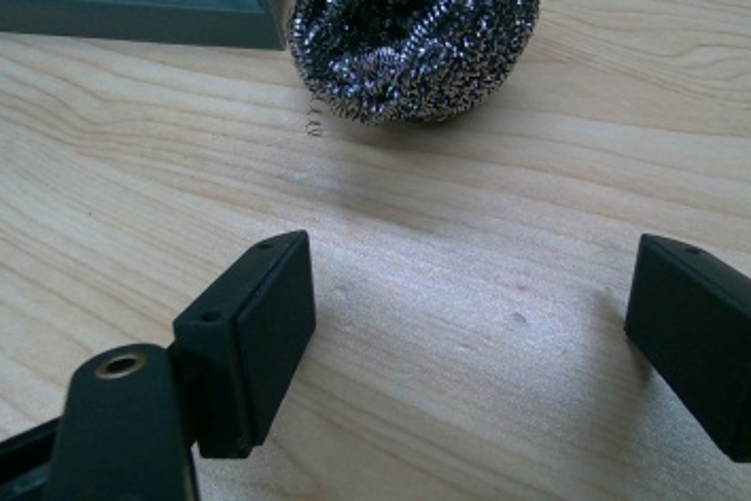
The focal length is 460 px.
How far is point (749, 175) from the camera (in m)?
0.127
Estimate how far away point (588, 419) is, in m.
0.097
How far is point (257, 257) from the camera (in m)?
0.079
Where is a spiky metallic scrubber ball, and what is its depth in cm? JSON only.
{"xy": [406, 54], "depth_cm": 9.3}
